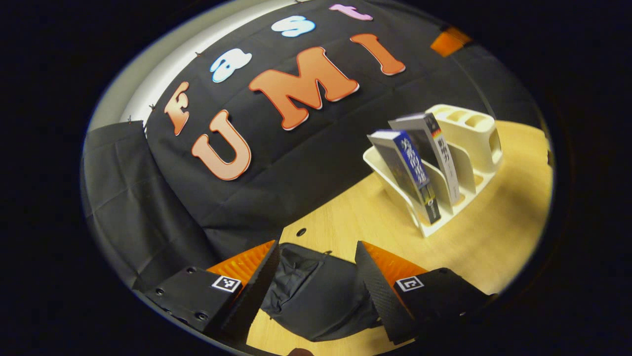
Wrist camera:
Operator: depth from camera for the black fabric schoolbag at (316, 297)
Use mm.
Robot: about 276 millimeters
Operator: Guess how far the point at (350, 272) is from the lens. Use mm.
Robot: about 300 millimeters
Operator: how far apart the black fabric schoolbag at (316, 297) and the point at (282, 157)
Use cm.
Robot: about 60.6 centimeters
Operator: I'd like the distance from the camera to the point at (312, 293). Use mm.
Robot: about 292 millimeters
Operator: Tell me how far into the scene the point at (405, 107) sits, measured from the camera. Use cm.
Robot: about 53.1 centimeters
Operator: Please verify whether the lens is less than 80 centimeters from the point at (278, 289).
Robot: yes
